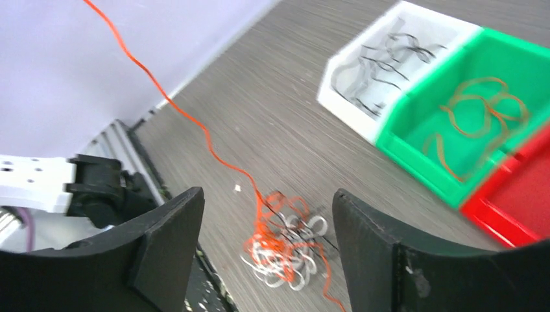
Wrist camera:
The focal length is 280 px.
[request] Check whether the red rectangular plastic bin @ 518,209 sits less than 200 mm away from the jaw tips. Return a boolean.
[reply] false
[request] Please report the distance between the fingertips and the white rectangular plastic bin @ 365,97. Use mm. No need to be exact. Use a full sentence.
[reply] The gap from the gripper tips to the white rectangular plastic bin @ 365,97 is around 344 mm.
